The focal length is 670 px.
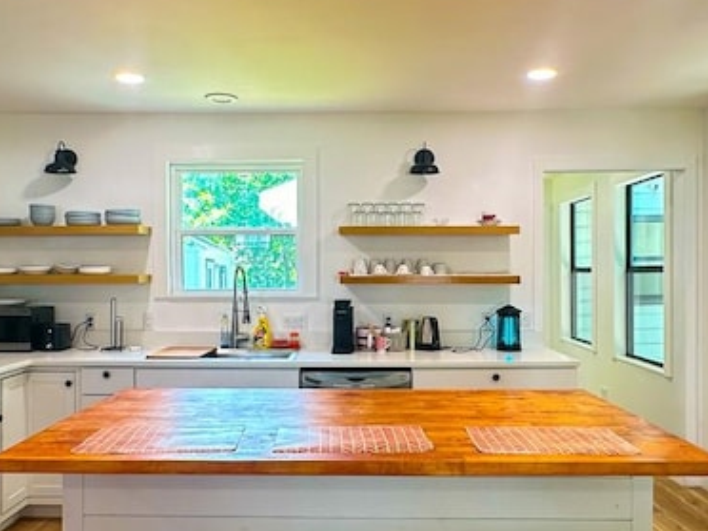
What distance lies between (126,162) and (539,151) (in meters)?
2.74

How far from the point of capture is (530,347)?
4.35 meters

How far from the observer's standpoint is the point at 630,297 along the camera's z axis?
17.5ft

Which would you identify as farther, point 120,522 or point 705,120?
point 705,120

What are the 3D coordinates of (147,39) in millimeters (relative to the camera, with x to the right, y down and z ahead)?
(-925, -1012, 2978)

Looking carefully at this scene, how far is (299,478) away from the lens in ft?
6.27

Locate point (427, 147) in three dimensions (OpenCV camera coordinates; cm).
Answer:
(48, -78, 444)

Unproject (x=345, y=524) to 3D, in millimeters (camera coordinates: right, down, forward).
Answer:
(-26, 751, 1918)

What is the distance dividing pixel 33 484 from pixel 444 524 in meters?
2.86

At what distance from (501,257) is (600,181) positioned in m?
1.70

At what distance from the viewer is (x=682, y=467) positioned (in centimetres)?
168

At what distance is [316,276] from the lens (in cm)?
443

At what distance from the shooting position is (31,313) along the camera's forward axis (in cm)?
412

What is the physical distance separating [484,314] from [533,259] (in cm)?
49

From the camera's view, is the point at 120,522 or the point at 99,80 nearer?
the point at 120,522

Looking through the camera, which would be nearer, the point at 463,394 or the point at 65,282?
the point at 463,394

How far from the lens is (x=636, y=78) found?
145 inches

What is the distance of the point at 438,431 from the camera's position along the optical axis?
199 cm

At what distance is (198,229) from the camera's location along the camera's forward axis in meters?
4.46

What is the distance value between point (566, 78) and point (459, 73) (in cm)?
62

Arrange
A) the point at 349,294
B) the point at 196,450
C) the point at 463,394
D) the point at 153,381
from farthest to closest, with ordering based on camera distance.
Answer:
the point at 349,294 > the point at 153,381 > the point at 463,394 > the point at 196,450

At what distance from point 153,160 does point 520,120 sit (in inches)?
96.6

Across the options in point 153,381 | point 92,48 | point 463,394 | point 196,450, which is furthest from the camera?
point 153,381
